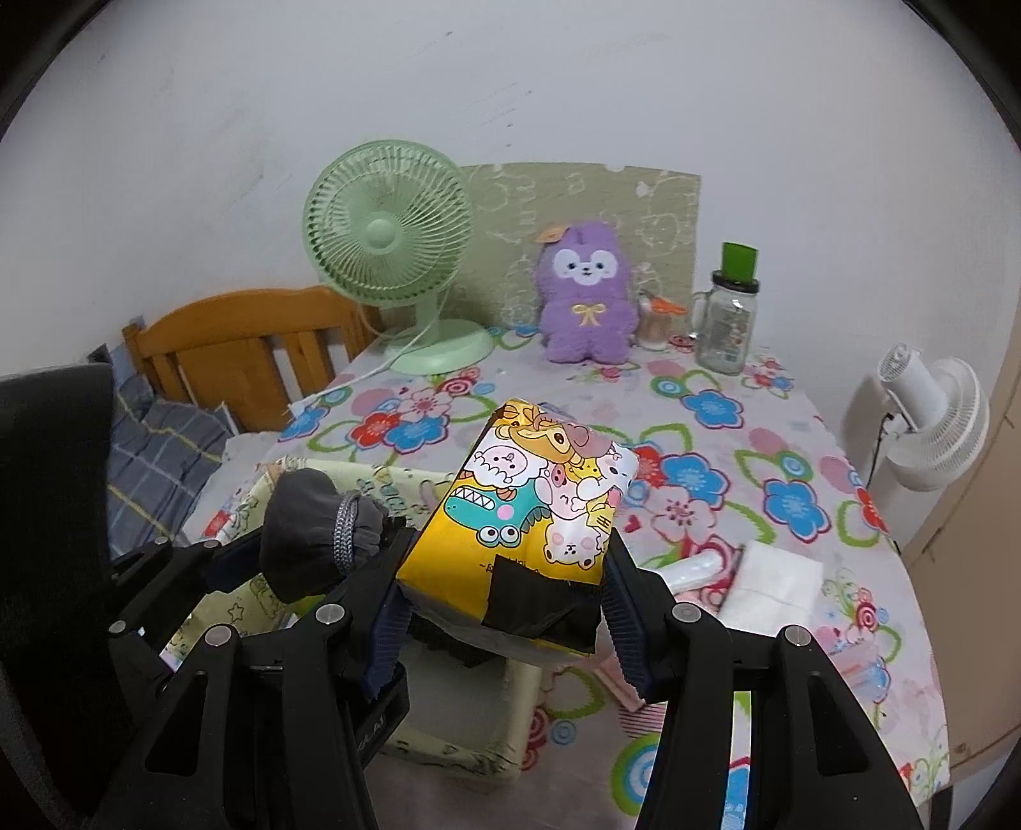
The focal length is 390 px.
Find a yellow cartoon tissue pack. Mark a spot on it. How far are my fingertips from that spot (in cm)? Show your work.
Where the fingertips would meet: pixel (510, 545), depth ≈ 12.9 cm
Yellow cartoon tissue pack: pixel (505, 565), depth ≈ 9.2 cm
Forward = object depth - fingertip depth = 9.2 - 12.9 = -3.7 cm
Right of the fingertips ≈ -0.2 cm
Down from the fingertips ≈ -0.5 cm
Distance = sqrt(forward^2 + right^2 + down^2) = sqrt((-3.7)^2 + (-0.2)^2 + (-0.5)^2) = 3.7 cm
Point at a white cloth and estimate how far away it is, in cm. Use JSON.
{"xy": [774, 589], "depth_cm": 22.0}
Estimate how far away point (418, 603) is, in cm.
9.4
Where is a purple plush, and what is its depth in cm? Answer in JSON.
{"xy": [582, 272], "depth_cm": 52.0}
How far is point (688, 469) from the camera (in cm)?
36.6
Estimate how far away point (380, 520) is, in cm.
15.8
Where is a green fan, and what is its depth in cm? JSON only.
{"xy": [388, 214], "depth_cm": 38.3}
